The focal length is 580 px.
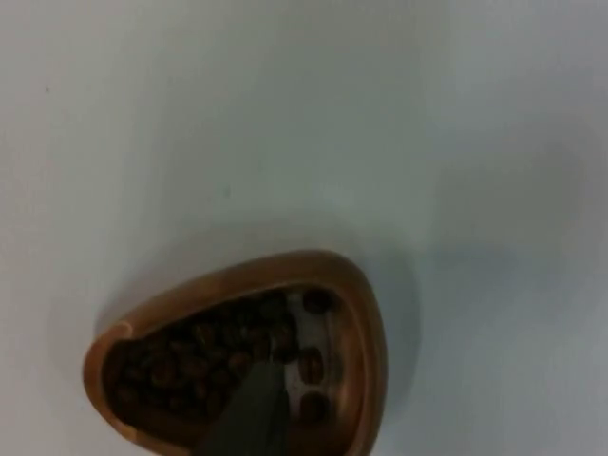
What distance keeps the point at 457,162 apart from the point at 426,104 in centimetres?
2.2

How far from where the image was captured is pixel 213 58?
19.2 cm

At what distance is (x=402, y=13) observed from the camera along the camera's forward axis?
0.19 meters

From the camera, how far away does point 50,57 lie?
0.623 feet

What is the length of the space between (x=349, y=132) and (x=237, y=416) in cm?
12.4

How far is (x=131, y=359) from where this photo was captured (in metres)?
0.19

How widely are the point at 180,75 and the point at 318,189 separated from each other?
2.32 inches

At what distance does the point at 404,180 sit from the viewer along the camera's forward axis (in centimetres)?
19.7

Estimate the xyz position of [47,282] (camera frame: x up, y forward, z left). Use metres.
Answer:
(-0.013, 0.195, 0.085)

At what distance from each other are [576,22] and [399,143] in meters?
0.07

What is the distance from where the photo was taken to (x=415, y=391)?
20.3 cm

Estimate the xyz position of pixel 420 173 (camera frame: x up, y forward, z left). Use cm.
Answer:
(2.4, 19.7, -4.0)

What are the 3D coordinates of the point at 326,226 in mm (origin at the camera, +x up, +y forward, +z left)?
(6, 197, -8)

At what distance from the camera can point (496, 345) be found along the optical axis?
0.20 metres

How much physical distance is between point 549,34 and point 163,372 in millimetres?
169

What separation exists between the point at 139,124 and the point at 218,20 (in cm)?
4.3

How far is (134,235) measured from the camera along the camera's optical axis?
0.20 metres

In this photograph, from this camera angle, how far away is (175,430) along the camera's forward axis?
0.19 meters
